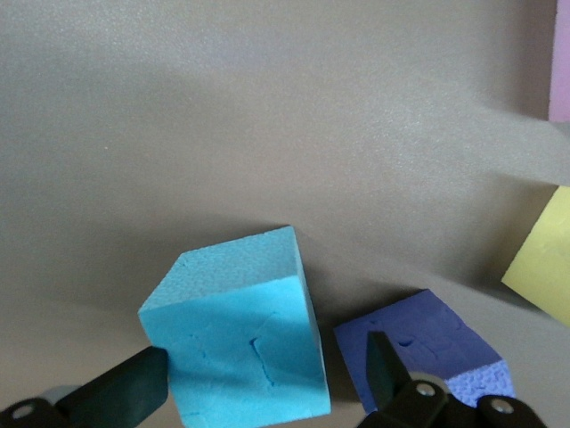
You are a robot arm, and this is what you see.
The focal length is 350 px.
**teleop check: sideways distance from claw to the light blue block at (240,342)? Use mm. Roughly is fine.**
Left by 7 mm.

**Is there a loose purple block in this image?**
Yes.

